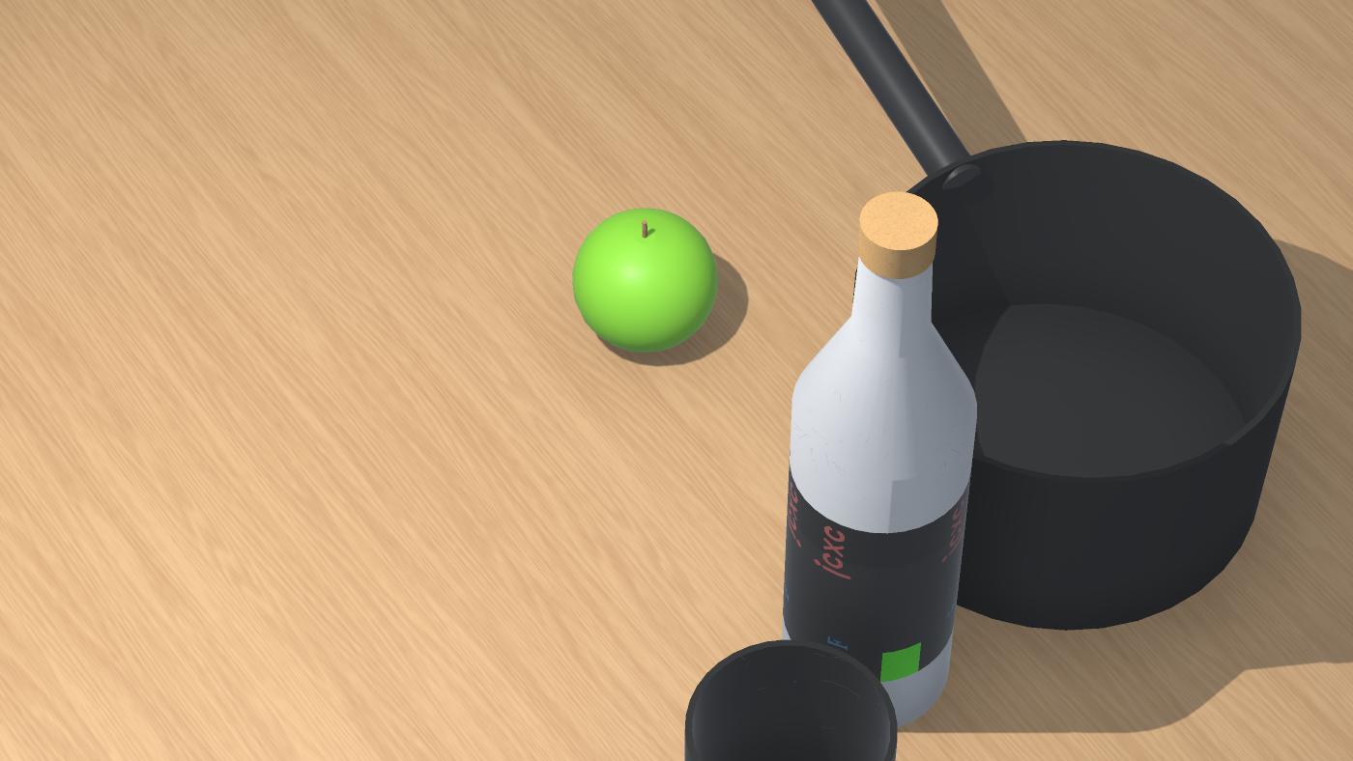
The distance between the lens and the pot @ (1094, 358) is one hundred sixty-six centimetres.
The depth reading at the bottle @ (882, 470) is one hundred thirty-eight centimetres.
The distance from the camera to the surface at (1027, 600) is one hundred fifty-five centimetres.
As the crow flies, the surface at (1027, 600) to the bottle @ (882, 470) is nineteen centimetres.
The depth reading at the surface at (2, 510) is one hundred sixty-one centimetres.
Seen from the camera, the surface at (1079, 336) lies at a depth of one hundred sixty-seven centimetres.
